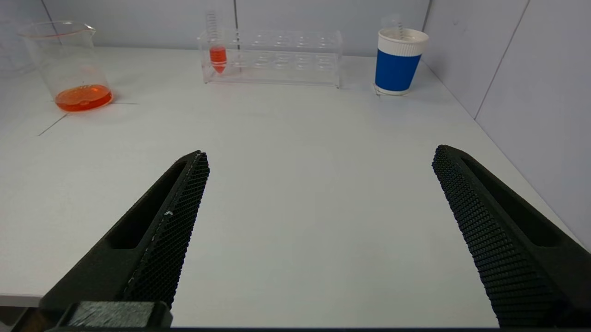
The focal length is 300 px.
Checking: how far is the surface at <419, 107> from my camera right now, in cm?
47.3 centimetres
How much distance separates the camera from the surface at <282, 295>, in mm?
223 millimetres
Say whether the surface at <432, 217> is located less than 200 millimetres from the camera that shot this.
no
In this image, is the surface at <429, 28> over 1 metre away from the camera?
no
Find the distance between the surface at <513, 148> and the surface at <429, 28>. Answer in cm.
37.0 centimetres
